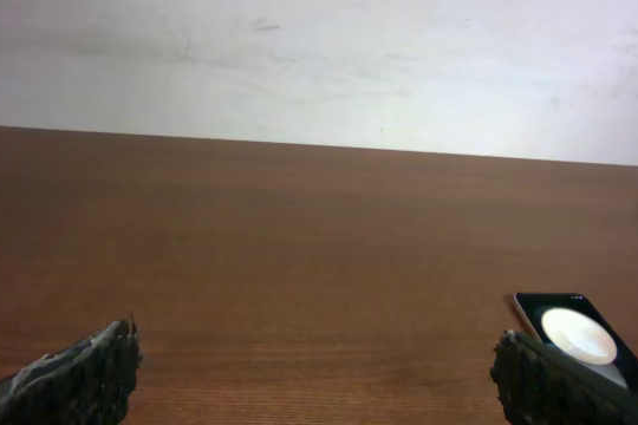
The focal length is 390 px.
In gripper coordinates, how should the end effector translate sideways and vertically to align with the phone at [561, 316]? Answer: 20.8 cm to the right, 15.6 cm down
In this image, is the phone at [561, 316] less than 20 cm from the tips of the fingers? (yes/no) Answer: no
